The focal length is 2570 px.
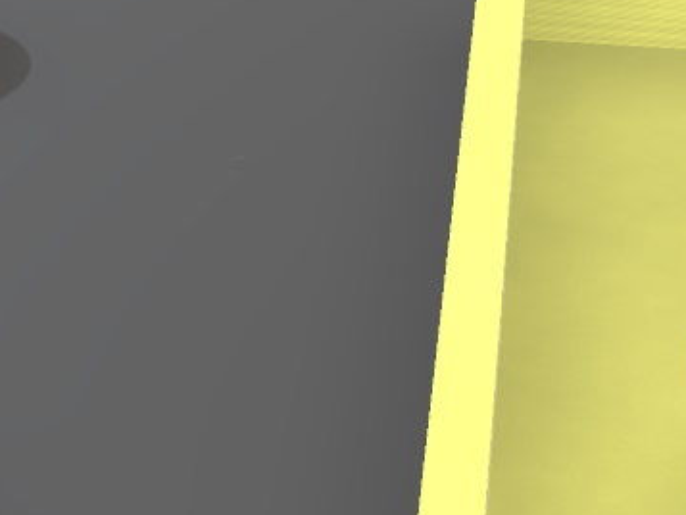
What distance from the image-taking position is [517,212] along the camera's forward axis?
65.9 cm

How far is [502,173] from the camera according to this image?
0.531 meters

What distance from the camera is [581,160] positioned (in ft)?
2.240

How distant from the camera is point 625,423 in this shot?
0.580 metres

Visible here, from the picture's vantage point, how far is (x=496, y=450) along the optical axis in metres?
0.570

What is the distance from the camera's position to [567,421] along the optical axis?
0.581 metres

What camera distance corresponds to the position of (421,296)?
629 mm

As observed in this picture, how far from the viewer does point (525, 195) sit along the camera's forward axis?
0.667 meters
